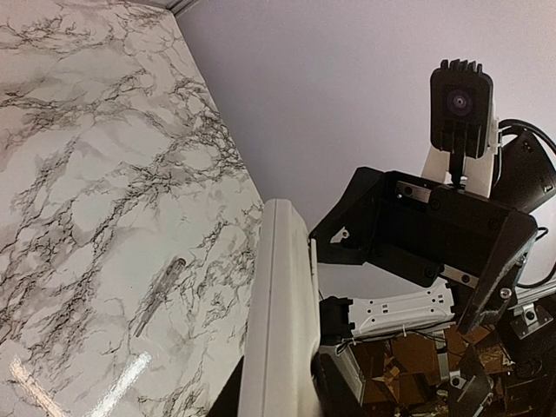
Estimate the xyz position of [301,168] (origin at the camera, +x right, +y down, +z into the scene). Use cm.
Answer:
(4.2, -10.6, 66.6)

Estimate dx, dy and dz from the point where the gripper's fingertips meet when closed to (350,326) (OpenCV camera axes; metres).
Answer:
(0.119, 0.146, 0.396)

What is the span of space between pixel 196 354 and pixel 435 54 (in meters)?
0.683

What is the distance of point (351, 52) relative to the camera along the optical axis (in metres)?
0.532

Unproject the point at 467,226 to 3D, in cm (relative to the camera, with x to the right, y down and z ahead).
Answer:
(11.0, 0.7, 15.2)

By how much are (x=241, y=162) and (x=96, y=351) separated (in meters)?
0.481

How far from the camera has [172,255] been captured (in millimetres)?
393

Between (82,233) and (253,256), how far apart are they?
344 mm

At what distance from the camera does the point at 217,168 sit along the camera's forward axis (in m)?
0.555

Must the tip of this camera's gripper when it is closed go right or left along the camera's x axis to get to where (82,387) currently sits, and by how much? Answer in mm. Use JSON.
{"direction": "left", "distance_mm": 207}

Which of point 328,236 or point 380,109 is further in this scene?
point 380,109

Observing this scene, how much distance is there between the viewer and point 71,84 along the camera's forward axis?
296 mm

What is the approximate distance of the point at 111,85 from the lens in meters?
0.360

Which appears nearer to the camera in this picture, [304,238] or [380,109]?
[304,238]

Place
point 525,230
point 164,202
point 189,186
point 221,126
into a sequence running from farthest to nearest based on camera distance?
point 221,126
point 189,186
point 164,202
point 525,230

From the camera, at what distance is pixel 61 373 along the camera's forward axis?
0.663 ft

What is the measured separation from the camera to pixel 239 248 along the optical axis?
1.776 feet

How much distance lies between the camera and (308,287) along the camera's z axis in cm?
10.4

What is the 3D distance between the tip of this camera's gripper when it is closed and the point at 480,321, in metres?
0.098

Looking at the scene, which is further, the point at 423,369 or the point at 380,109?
the point at 423,369

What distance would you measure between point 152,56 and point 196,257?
14.85 inches

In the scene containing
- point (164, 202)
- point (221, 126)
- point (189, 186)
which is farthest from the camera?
point (221, 126)

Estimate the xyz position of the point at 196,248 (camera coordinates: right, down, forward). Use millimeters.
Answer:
(-135, 53, 441)

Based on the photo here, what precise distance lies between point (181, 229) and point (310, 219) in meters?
0.361

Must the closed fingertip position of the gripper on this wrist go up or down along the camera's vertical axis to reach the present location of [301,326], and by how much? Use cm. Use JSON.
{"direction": "up", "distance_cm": 2.1}

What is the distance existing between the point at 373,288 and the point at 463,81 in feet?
2.306

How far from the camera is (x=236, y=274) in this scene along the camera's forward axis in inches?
19.97
